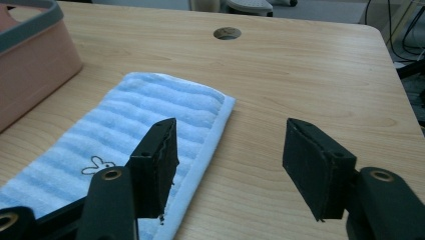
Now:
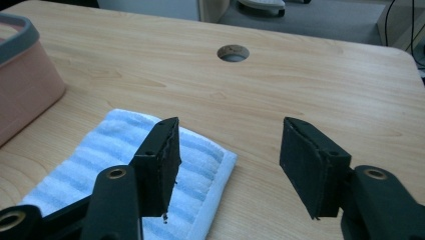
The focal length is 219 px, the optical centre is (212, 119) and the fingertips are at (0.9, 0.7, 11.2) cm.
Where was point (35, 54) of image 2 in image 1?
[59, 30]
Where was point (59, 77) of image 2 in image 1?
[78, 53]
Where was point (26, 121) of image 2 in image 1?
[52, 88]
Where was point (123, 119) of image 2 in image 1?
[139, 77]
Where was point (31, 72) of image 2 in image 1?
[57, 45]
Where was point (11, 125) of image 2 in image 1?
[41, 90]
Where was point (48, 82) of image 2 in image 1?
[70, 56]
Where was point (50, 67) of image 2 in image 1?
[71, 43]
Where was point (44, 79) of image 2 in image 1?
[67, 52]
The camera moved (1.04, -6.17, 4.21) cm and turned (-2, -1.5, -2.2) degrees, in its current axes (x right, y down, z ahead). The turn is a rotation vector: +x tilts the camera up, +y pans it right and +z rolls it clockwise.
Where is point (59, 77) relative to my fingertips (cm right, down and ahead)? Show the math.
Same point in image 1: (78, 53)
Lens distortion: small
Without the rotation = (78, 53) rotated by (2, 1.5, 2.2) degrees = (87, 41)
Disparity in y = 41 - 77 = -36 px
Pixels from centre = 41 - 119 = -78 px
Depth = (focal length * move down - pixels from centre * move ahead) / disparity = (219 * (-6.17) - (-78) * 4.21) / (-36) = (-1351.23 - (-328.38)) / (-36) = -1022.85 / (-36) = 28.4 cm
Right of the camera ≈ -20.1 cm
Down from the camera ≈ -5.5 cm
Offset = (right, down, depth) - fingertips = (-20.1, -5.5, 28.4) - (0.9, 0.7, 11.2) = (-21.0, -6.2, 17.2) cm
Between the fingers? no
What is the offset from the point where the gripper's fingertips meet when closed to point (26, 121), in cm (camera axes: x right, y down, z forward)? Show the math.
Same point in image 1: (52, 88)
Lens distortion: small
Without the rotation = (52, 88) rotated by (2, 1.5, 2.2) degrees = (61, 75)
Disparity in y = 75 - 121 = -46 px
Pixels from centre = 75 - 119 = -44 px
Depth = (focal length * move down - pixels from centre * move ahead) / disparity = (219 * (-6.17) - (-44) * 4.21) / (-46) = (-1351.23 - (-185.24)) / (-46) = -1165.99 / (-46) = 25.3 cm
Right of the camera ≈ -21.7 cm
Down from the camera ≈ 0.2 cm
Offset = (right, down, depth) - fingertips = (-21.7, 0.2, 25.3) - (0.9, 0.7, 11.2) = (-22.6, -0.5, 14.1) cm
Between the fingers? no
